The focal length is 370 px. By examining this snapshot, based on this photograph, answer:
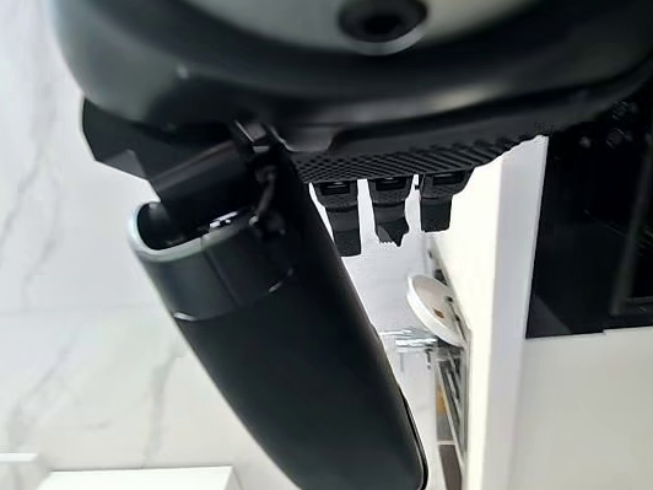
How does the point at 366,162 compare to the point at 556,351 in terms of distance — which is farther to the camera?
the point at 556,351

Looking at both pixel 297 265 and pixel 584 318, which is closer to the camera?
pixel 297 265

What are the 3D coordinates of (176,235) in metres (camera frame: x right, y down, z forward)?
(-0.026, -0.002, 0.065)

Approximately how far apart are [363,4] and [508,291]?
40.7cm

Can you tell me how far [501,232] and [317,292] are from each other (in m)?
0.35

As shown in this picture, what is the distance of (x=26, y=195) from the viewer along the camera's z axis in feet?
2.62

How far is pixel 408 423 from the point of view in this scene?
0.09 meters

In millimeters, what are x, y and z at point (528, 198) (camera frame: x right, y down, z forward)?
(195, -44, 352)

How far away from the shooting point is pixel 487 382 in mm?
440

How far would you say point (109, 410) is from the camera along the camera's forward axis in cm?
99.4

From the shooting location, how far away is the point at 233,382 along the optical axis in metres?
0.07

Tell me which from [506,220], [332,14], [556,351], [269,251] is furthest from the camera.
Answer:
[556,351]

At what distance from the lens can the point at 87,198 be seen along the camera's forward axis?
794mm

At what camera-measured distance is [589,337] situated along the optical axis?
44.2cm

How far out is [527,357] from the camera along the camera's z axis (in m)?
0.46

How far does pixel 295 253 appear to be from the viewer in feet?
0.22

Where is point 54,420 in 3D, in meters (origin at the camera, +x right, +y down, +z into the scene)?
(-0.757, 0.491, 1.014)

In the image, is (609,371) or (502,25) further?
(609,371)

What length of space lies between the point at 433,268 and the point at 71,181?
77.6 cm

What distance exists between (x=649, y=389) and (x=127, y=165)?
2.129 feet

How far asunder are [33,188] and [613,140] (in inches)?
38.76

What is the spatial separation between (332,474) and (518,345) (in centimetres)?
41.2

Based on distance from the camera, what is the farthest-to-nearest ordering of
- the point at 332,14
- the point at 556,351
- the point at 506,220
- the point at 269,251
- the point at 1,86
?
the point at 1,86, the point at 556,351, the point at 506,220, the point at 269,251, the point at 332,14
